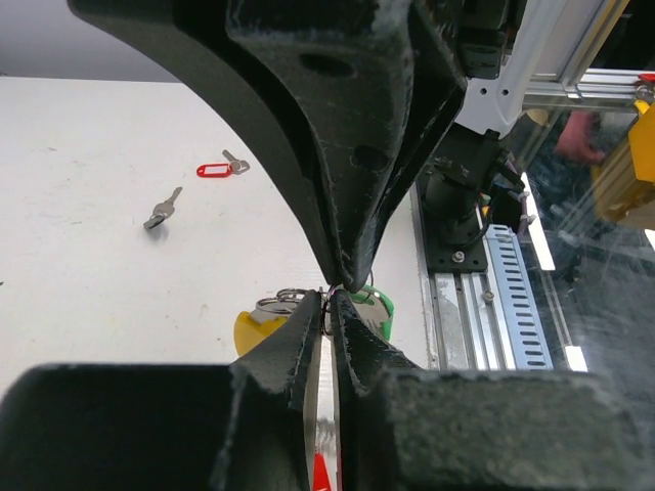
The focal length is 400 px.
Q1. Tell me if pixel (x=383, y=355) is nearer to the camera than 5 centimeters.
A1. no

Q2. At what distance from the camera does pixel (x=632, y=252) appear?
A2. The distance from the camera to pixel (x=632, y=252) is 48.9 centimeters.

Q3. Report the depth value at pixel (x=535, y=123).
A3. Along the camera's viewing axis, pixel (x=535, y=123) is 62.6 centimeters out.

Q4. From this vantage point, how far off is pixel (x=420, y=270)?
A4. Pixel (x=420, y=270) lies at roughly 46.3 centimeters from the camera.

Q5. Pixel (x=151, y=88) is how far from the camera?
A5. The camera is separated from pixel (x=151, y=88) by 64.2 centimeters.

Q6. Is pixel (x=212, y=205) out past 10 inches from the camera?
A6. yes

